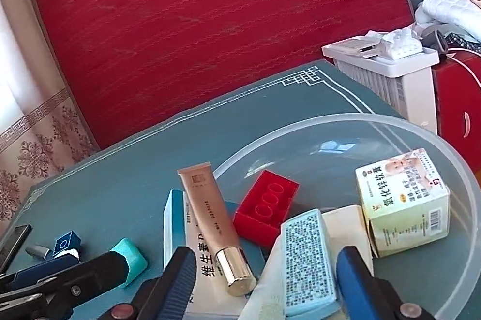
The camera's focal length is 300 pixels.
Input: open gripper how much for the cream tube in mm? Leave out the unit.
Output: 21
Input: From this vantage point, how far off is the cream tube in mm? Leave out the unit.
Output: 207
